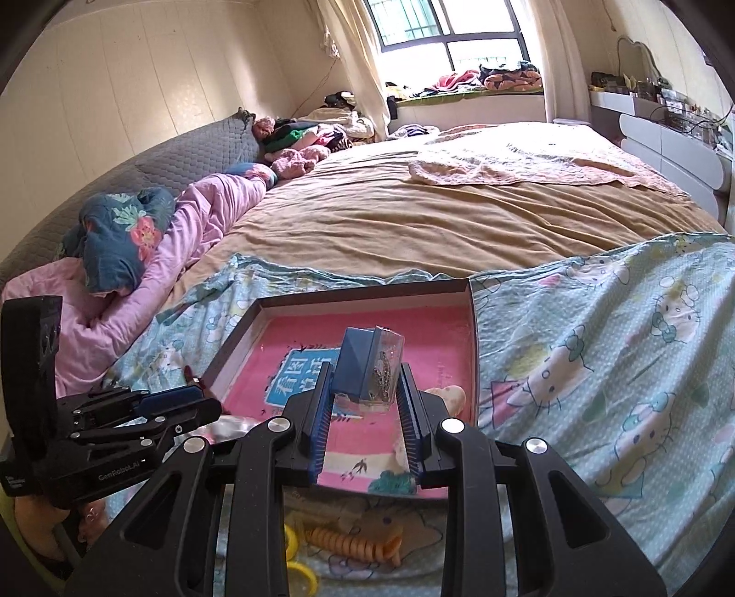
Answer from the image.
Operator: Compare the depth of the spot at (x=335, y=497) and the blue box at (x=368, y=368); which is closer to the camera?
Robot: the blue box at (x=368, y=368)
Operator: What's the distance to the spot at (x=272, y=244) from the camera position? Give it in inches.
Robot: 26.4 inches
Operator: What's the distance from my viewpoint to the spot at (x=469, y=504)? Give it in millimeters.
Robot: 45 millimeters
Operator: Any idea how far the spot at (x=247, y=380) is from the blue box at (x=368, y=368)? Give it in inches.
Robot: 10.7 inches
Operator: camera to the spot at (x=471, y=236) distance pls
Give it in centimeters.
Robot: 43.7 centimeters
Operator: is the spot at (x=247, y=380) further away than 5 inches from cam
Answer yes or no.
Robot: yes
